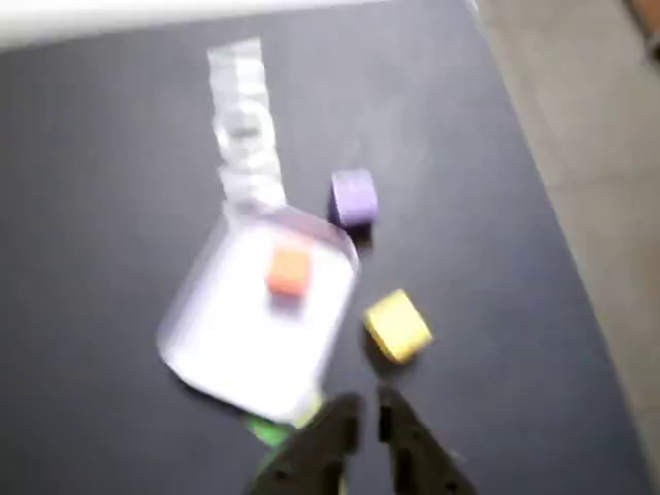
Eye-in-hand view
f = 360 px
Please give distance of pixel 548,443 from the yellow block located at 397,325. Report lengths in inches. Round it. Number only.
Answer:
5
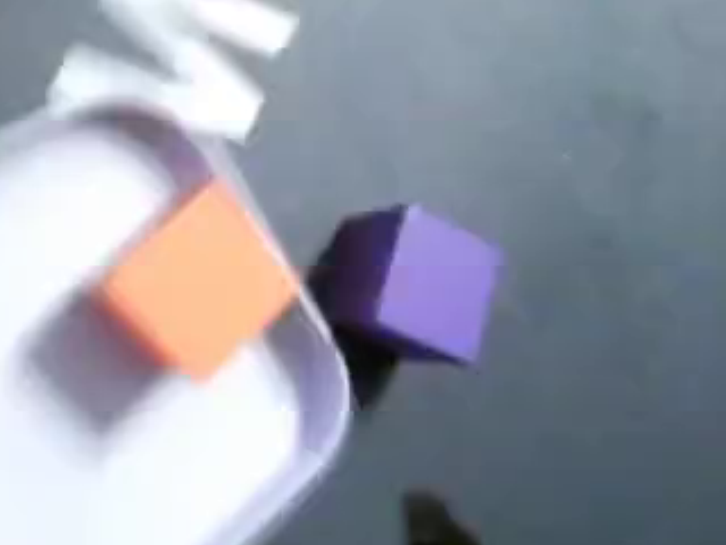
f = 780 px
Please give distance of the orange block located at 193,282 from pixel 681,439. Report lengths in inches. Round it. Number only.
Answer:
6
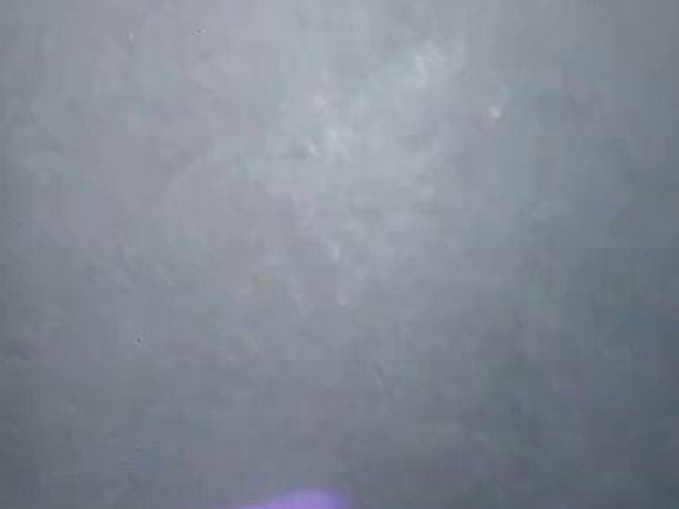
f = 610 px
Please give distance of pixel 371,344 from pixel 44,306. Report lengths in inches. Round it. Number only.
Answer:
2
